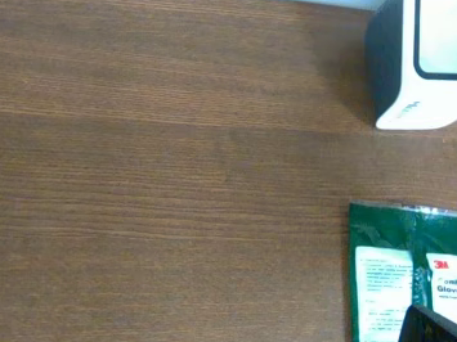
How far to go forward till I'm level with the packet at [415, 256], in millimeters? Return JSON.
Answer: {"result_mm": 248}
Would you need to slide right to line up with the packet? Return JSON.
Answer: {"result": true}
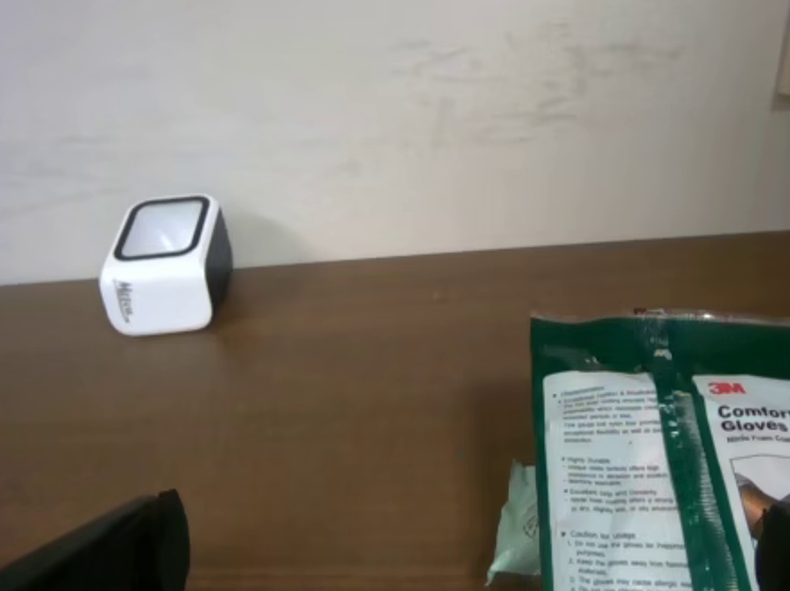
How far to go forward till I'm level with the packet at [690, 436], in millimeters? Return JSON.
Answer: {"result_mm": 139}
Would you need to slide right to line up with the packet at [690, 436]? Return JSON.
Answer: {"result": true}
